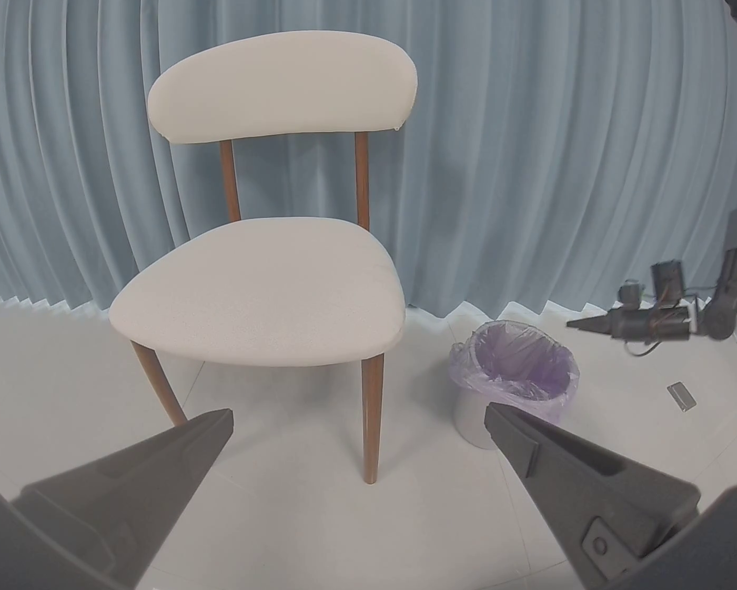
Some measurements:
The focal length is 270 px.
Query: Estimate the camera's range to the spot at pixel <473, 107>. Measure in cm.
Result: 53.0 cm
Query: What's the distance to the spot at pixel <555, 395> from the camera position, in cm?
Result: 43.5 cm
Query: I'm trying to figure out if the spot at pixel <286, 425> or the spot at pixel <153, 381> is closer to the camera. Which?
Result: the spot at pixel <153, 381>
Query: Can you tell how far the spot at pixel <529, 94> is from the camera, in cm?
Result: 53.2 cm
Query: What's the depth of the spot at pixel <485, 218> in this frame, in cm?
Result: 75.2 cm
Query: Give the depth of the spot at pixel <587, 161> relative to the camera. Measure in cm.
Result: 60.2 cm
